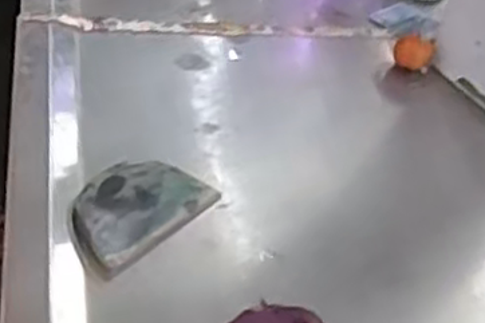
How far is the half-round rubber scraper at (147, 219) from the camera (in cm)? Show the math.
Edge pixels: (91, 270), (210, 185)
Actual size ≈ 8.5 cm
Size in the image = √((210 − 91)² + (270 − 185)²) = 146 px
Focal length ≈ 920 px
Distance = focal length × actual size / size in the image = 920 × 8.5 / 146 = 53.6 cm
